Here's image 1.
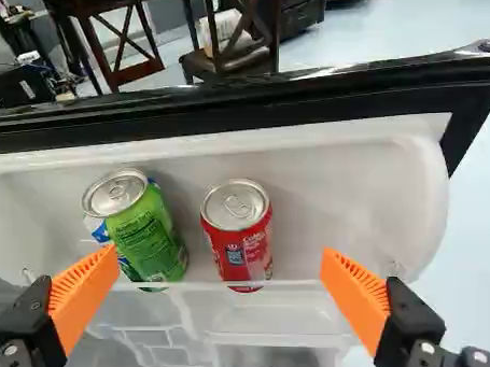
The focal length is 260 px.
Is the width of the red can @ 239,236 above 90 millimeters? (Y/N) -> N.
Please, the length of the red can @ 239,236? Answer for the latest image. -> 102 millimeters.
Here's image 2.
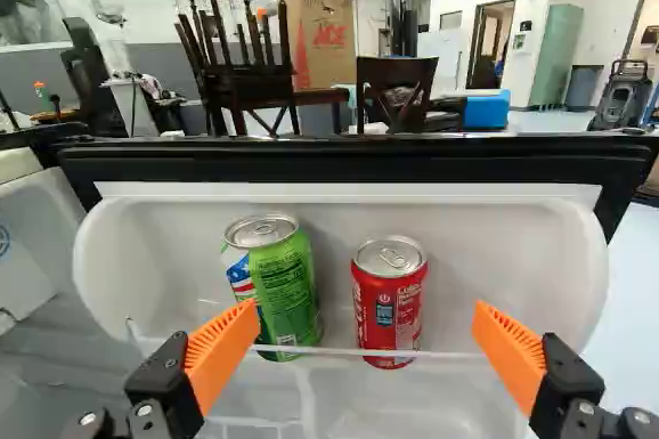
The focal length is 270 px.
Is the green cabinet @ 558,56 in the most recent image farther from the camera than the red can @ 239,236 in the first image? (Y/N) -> Y.
